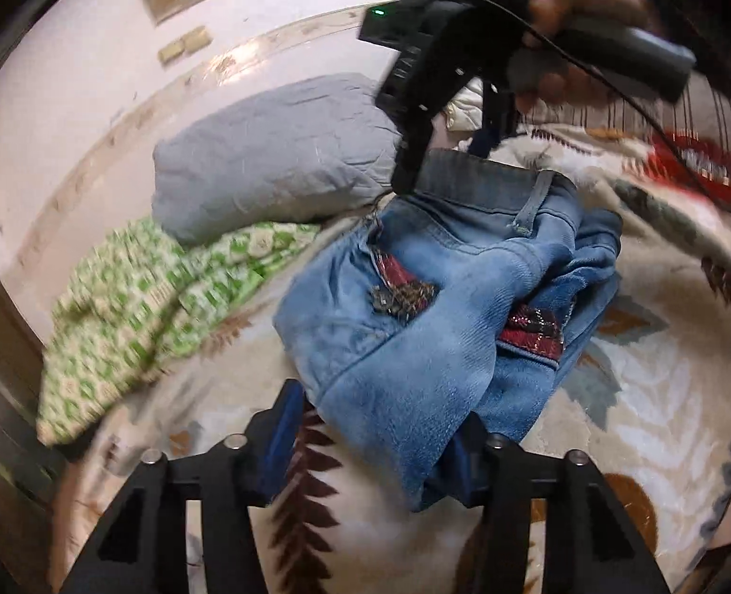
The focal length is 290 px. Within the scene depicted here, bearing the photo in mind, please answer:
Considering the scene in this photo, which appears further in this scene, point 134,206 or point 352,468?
point 134,206

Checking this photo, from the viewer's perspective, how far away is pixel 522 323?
0.11 metres

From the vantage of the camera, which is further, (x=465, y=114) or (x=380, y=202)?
(x=465, y=114)

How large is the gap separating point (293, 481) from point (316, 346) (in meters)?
0.09

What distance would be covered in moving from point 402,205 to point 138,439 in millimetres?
397

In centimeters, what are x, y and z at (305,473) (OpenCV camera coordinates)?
(-3.8, 11.2, 15.9)

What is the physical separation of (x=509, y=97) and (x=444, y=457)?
0.746ft

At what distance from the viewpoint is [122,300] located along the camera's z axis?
361 mm

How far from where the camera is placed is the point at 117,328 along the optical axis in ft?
1.14

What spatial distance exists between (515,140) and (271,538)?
2.378 ft

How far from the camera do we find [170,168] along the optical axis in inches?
19.66

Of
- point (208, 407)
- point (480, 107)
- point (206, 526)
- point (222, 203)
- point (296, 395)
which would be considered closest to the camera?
point (206, 526)

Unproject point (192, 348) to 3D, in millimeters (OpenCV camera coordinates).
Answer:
(-246, 71, 358)

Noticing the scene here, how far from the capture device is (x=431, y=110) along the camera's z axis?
0.442 ft

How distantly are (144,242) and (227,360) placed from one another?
33.8 cm

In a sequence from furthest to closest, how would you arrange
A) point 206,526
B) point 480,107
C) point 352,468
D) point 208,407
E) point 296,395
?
point 480,107, point 208,407, point 352,468, point 296,395, point 206,526

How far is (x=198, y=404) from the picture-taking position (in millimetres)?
258

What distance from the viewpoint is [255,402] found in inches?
9.10

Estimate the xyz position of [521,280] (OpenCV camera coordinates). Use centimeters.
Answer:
(6.0, -0.7, 10.1)

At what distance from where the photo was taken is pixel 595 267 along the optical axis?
0.11m

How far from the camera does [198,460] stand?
66 mm

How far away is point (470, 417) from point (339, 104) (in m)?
0.58

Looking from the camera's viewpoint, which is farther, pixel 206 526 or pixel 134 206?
pixel 134 206
